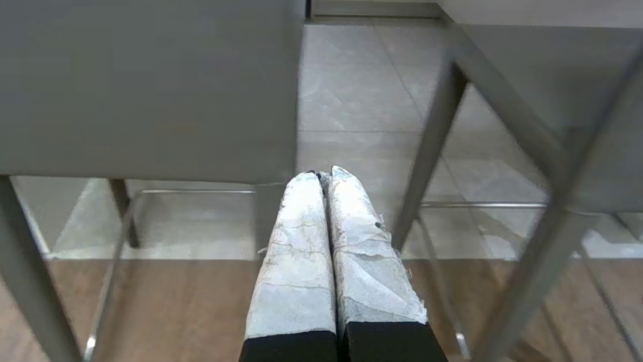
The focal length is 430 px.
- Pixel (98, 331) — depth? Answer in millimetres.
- 718mm.
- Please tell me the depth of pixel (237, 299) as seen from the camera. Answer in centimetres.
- Pixel (237, 299) sits about 95.2cm away.
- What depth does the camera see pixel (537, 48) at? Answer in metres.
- It's about 0.670m away.
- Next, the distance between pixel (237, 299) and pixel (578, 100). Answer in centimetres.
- It comes to 73.8cm.
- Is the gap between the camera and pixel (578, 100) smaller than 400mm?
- No.
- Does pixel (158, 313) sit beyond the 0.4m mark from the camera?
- Yes.
